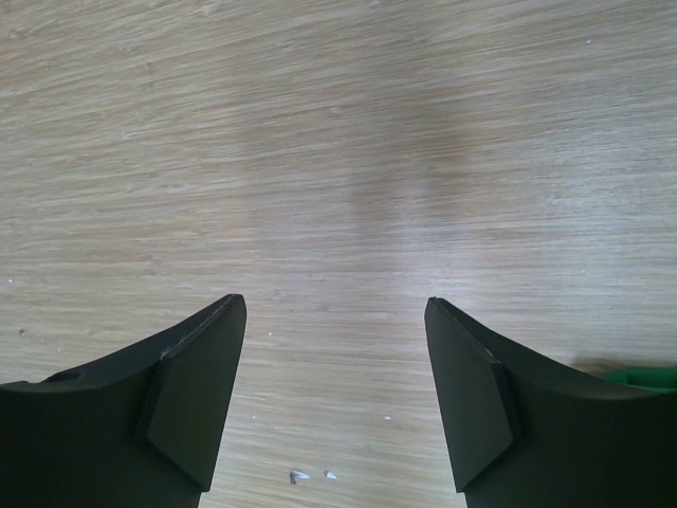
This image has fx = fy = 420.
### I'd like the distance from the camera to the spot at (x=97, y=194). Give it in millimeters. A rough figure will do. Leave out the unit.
313

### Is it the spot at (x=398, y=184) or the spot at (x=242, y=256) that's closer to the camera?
spot at (x=398, y=184)

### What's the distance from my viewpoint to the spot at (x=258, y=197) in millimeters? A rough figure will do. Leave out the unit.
270

